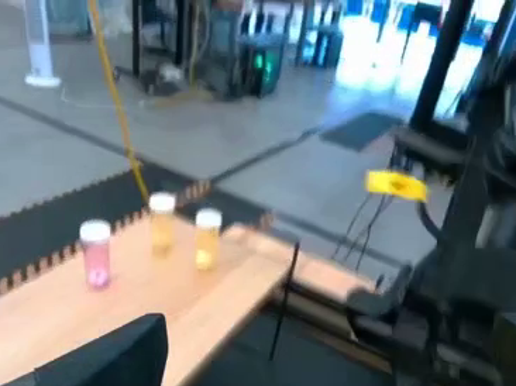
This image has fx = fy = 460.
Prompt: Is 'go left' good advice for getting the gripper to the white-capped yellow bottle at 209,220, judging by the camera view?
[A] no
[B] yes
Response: [B] yes

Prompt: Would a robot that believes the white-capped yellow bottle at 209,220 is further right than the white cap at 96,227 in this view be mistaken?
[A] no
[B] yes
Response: [A] no

